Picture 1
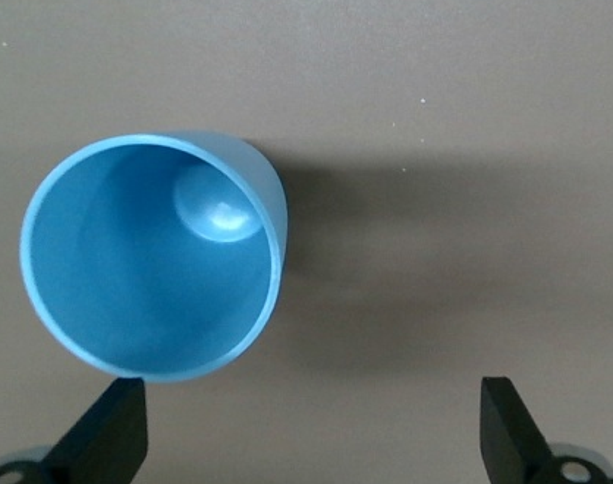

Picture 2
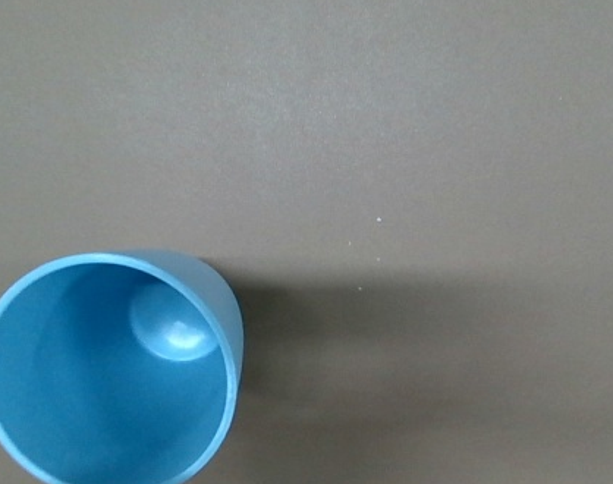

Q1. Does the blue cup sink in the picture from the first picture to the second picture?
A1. yes

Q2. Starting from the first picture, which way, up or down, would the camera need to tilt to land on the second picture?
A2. up

